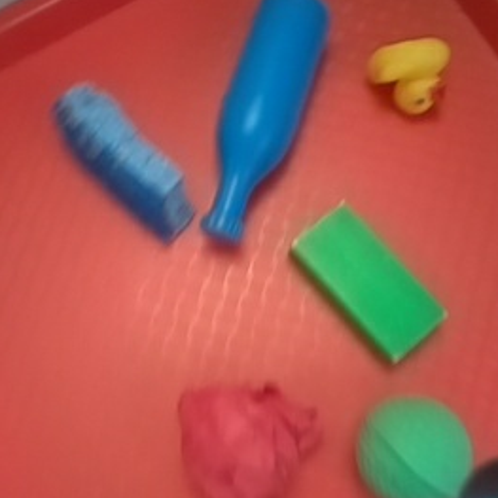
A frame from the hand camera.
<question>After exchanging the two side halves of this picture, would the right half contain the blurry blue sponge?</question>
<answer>Yes</answer>
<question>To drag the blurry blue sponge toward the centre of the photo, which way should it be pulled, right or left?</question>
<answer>Right</answer>
